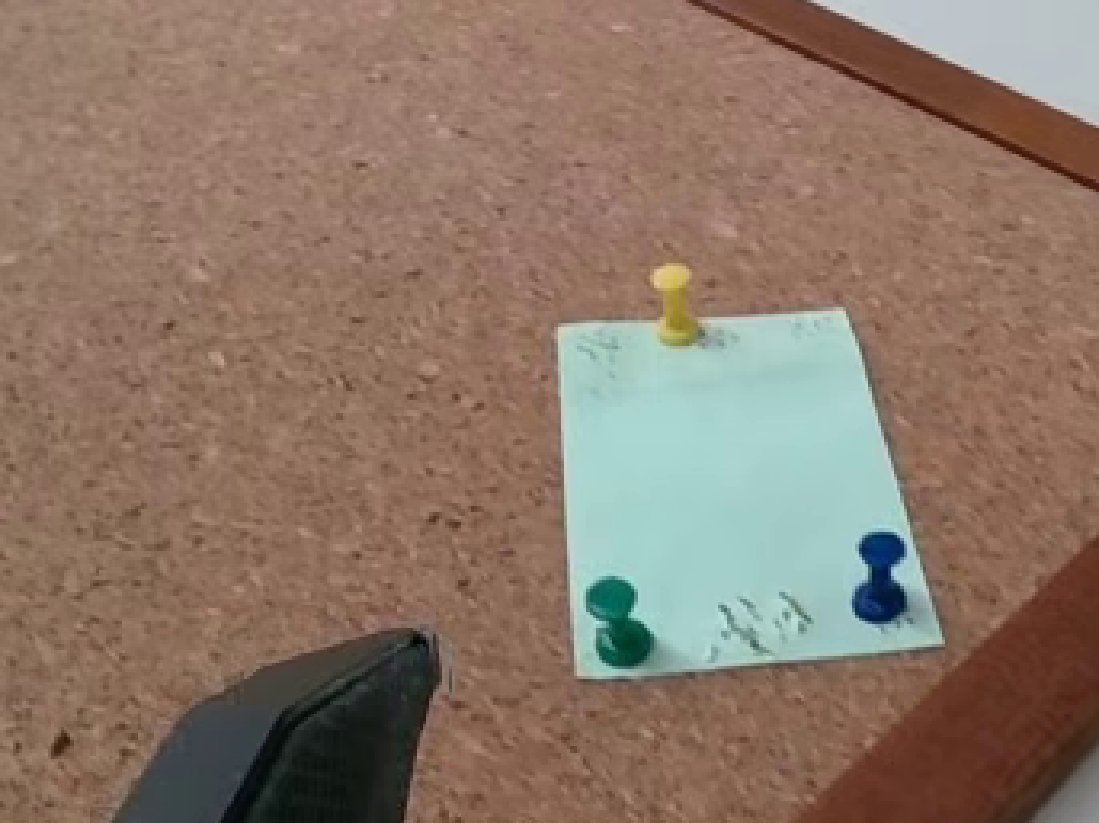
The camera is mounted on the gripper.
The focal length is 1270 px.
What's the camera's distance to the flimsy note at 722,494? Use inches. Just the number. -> 7.6
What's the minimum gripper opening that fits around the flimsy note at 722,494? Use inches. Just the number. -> 2.0
